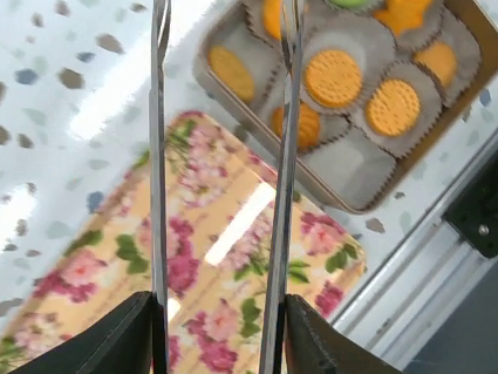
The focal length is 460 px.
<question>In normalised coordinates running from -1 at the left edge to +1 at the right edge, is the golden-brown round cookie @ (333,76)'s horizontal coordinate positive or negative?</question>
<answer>positive</answer>
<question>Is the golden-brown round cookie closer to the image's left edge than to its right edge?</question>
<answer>no</answer>
